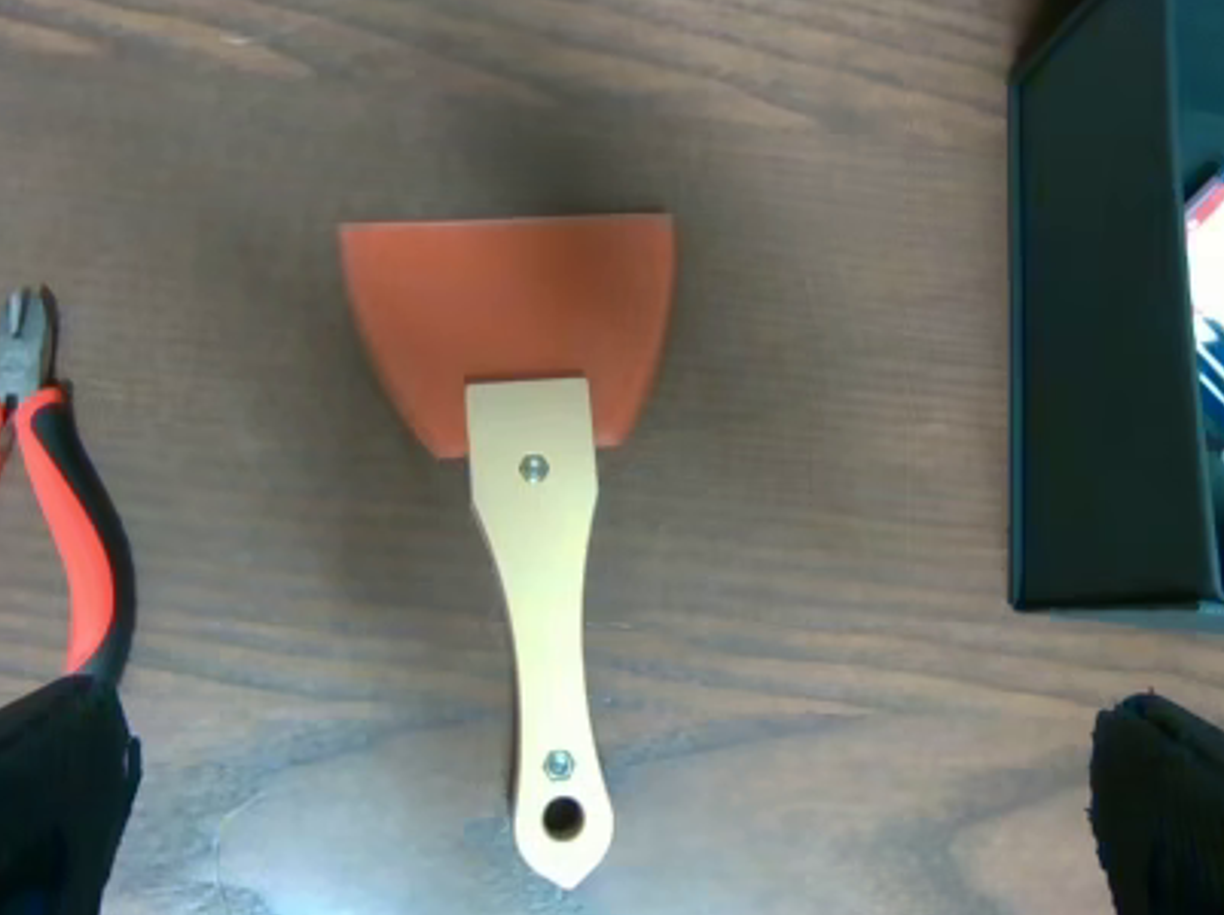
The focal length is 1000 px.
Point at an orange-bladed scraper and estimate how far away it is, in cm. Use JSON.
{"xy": [511, 309], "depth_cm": 28.1}
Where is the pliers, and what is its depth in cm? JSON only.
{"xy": [22, 401], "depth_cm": 25.4}
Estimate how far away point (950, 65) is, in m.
0.335
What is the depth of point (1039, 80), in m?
0.319
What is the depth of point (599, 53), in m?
0.316
